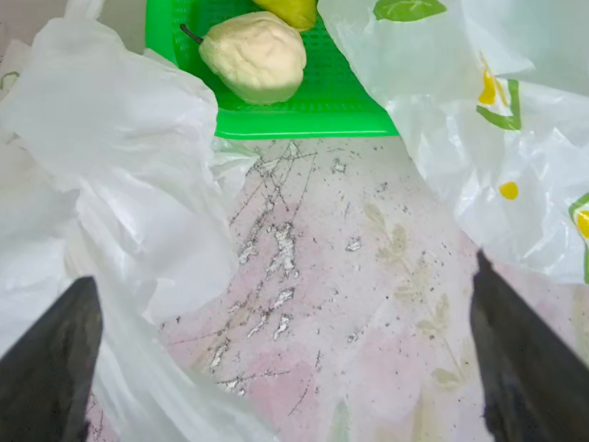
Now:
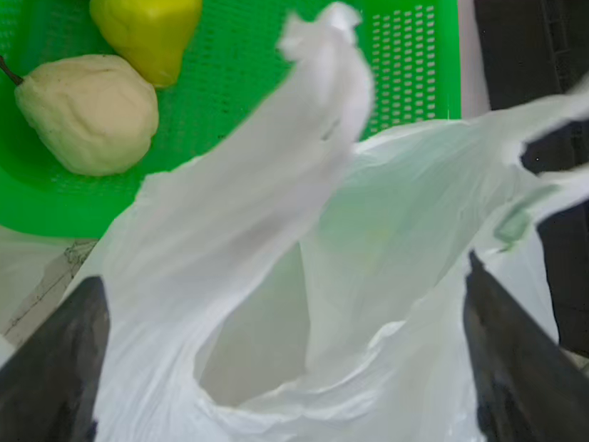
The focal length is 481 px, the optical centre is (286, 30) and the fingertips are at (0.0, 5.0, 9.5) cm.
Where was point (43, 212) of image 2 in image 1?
[239, 122]
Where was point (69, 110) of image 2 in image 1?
[238, 54]
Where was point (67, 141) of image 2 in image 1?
[241, 77]
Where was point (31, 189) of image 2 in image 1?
[227, 111]
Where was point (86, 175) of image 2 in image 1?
[260, 104]
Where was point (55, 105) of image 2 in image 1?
[228, 52]
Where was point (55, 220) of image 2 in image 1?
[249, 126]
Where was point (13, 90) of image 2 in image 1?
[197, 48]
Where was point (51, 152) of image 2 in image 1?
[231, 90]
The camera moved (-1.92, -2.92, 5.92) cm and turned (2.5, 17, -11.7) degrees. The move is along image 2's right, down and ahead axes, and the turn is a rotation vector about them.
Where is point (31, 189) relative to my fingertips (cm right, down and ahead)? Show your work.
In image 1: (227, 111)
Lens distortion: small
With the camera's turn undone = (227, 111) rotated by (-2.5, -17, 11.7) degrees = (52, 111)
Parallax in y = 111 - 189 = -78 px
Pixels from centre = 111 - 30 = 81 px
Depth = (focal length * move down - pixels from centre * move ahead) / parallax = (481 * (-2.92) - 81 * 5.92) / (-78) = (-1404.52 - 479.52) / (-78) = -1884.04 / (-78) = 24.2 cm
Right of the camera ~ -12.9 cm
Down from the camera ~ 7.5 cm
Offset = (right, down, depth) - fingertips = (-12.9, 7.5, 24.2) - (0.0, 5.0, 9.5) = (-12.9, 2.5, 14.7) cm
Would closing now pinch that exact spot? no
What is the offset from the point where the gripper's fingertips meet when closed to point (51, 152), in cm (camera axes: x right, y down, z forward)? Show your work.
In image 1: (231, 90)
Lens distortion: small
With the camera's turn undone = (231, 90) rotated by (-2.5, -17, 11.7) degrees = (62, 89)
Parallax in y = 89 - 152 = -63 px
Pixels from centre = 89 - 30 = 59 px
Depth = (focal length * move down - pixels from centre * move ahead) / parallax = (481 * (-2.92) - 59 * 5.92) / (-63) = (-1404.52 - 349.28) / (-63) = -1753.8 / (-63) = 27.8 cm
Right of the camera ~ -13.6 cm
Down from the camera ~ 6.7 cm
Offset = (right, down, depth) - fingertips = (-13.6, 6.7, 27.8) - (0.0, 5.0, 9.5) = (-13.6, 1.7, 18.3) cm
Would closing now pinch that exact spot? no
